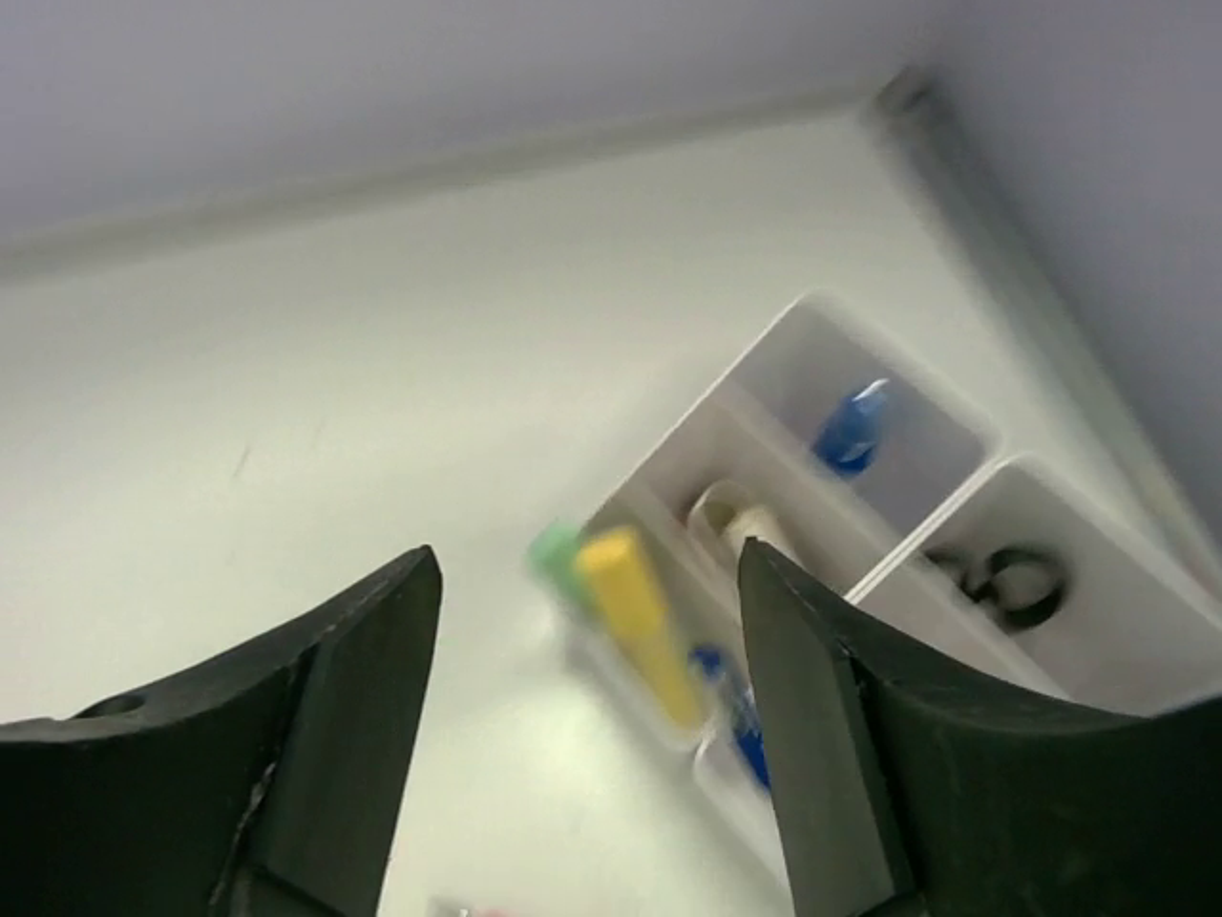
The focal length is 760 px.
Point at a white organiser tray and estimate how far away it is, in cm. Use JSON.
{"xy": [1131, 644], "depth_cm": 25.6}
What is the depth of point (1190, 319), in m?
0.391
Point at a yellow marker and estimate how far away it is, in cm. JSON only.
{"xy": [613, 562], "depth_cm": 27.3}
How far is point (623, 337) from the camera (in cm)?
45.6
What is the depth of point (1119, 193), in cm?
41.8
